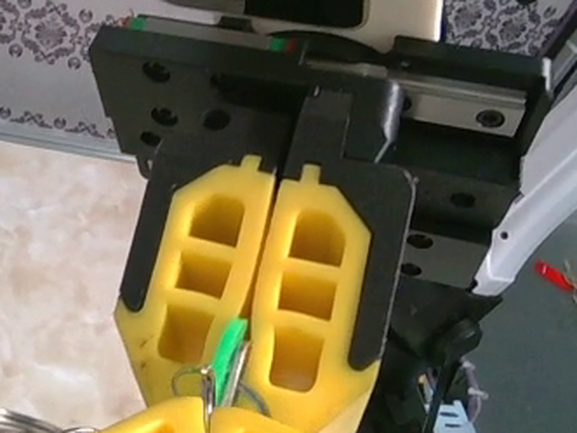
The z-distance from the camera to the surface at (32,338) is 489 millimeters.
Seen from the camera, the surface at (198,58) lies at a depth of 147 millimeters.
In this photo, of the surface at (341,94) and the surface at (16,4), the one closer to the camera is the surface at (341,94).
